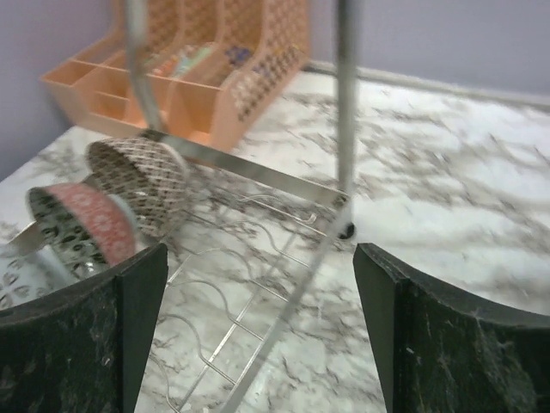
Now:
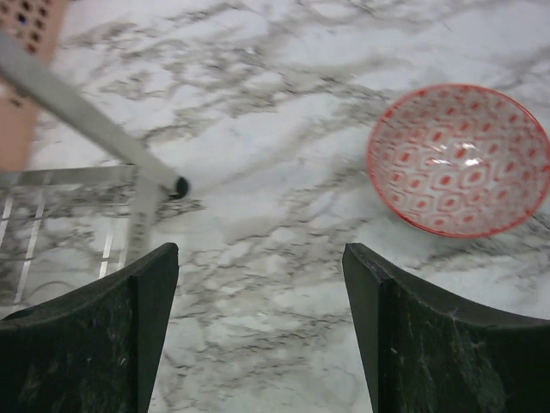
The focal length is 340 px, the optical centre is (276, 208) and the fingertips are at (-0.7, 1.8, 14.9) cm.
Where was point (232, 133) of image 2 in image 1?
[406, 210]
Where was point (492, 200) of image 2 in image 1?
out of view
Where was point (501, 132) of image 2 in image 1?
out of view
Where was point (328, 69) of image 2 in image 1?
[509, 196]
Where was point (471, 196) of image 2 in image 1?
out of view
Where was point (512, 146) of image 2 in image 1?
out of view
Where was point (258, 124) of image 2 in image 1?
[431, 212]
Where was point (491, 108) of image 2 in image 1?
out of view
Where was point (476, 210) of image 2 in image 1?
out of view
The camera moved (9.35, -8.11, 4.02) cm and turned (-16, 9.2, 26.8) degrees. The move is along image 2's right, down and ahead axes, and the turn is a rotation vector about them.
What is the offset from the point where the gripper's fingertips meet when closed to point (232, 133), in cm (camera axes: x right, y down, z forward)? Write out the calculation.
In image 1: (406, 210)
Lens distortion: small
Without the rotation = (406, 210) rotated by (16, -9.2, -26.8) degrees = (319, 70)
Shift in x = 319 - 232 = 87 px
Pixels from centre = 319 - 276 = 43 px
Depth = (focal length × move right - pixels from centre × move ahead) / shift = (340 × 9.35 - 43 × 4.02) / 87 = (3179 - 172.86) / 87 = 3006.14 / 87 = 34.6 cm
Right of the camera = (x - centre x) × depth / focal length = (232 - 276) × 34.6 / 340 = -4.5 cm
Down from the camera = (y - centre y) × depth / focal length = (133 - 208) × 34.6 / 340 = -7.6 cm
From the fingertips = (right, down, depth) - fingertips = (-4.5, -7.6, 34.6) - (-0.7, 1.8, 14.9) = (-3.8, -9.4, 19.7) cm
Would closing now pinch that exact spot? no
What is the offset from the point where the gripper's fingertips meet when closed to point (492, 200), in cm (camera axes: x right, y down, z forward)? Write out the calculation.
In image 1: out of view, so can't triangulate
Depth ≈ 25.2 cm
Right of the camera ≈ 16.2 cm
Down from the camera ≈ -0.6 cm
From the fingertips = (right, down, depth) - fingertips = (16.2, -0.6, 25.2) - (-0.7, 1.8, 14.9) = (16.9, -2.4, 10.3) cm
Would closing now pinch that exact spot? no
